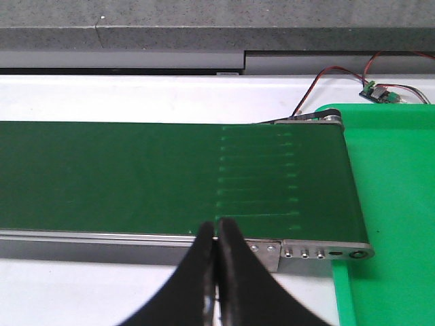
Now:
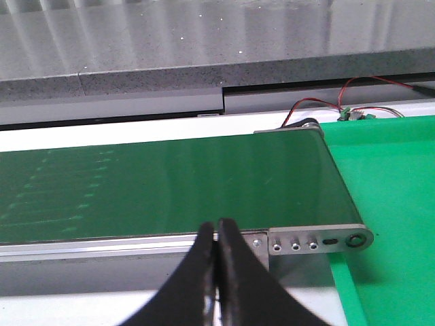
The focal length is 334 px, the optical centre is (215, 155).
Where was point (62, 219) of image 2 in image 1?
[97, 207]
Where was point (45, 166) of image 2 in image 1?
[74, 143]
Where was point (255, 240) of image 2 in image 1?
[270, 247]
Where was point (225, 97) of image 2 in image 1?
[247, 57]
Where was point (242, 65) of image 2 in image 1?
[269, 30]
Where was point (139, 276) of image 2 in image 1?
[165, 257]
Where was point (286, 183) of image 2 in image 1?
[302, 187]
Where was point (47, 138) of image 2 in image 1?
[66, 90]
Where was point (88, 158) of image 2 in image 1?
[114, 138]
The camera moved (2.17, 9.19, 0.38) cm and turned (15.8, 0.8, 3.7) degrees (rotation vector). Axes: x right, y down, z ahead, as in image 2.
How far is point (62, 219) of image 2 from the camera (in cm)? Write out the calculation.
Same point in image 1: (97, 207)
Lens distortion: small
With the camera's turn undone = (97, 207) rotated by (-15.8, -0.8, -3.7) degrees = (88, 318)
Parallax in y = 318 - 219 = 99 px
Pixels from centre = 318 - 155 = 163 px
Depth = (focal length · move down - pixels from centre · move ahead) / parallax = (334 · 9.19 - 163 · 0.38) / 99 = (3069.46 - 61.94) / 99 = 3007.52 / 99 = 30.4 cm
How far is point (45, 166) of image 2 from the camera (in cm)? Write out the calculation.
Same point in image 1: (74, 143)
Lens distortion: small
With the camera's turn undone = (74, 143) rotated by (-15.8, -0.8, -3.7) degrees = (66, 247)
Parallax in y = 247 - 166 = 81 px
Pixels from centre = 247 - 155 = 92 px
Depth = (focal length · move down - pixels from centre · move ahead) / parallax = (334 · 9.19 - 92 · 0.38) / 81 = (3069.46 - 34.96) / 81 = 3034.5 / 81 = 37.5 cm
